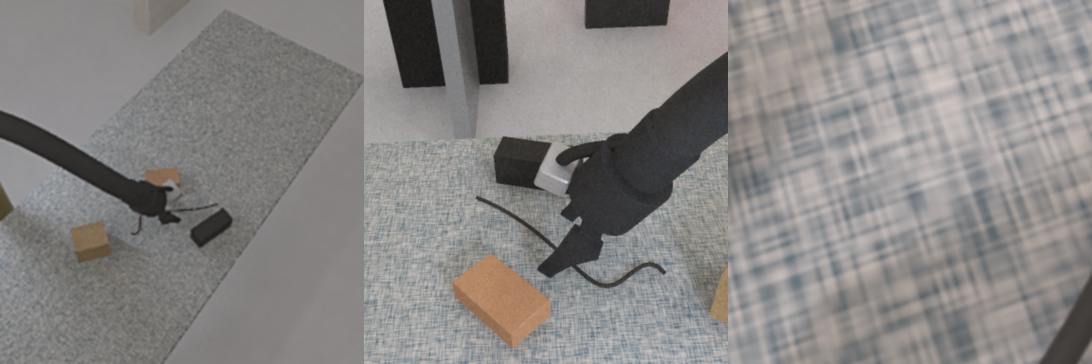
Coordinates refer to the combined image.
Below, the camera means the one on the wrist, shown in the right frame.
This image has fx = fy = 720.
Camera distance of the surface at (816, 121)? In inches, please. Round it.
5 inches.
How far is the surface at (987, 57) from me, looking through this camera? In inches, please. Round it.
5 inches.
Say how far the surface at (787, 285) is from the surface at (987, 57). In inches, please. Round it.
2 inches.
The surface at (894, 82) is how far from the camera? In inches, please. Round it.
5 inches.
Judge whether the surface at (787, 285) lies more than 2 inches away from the camera.
Yes.
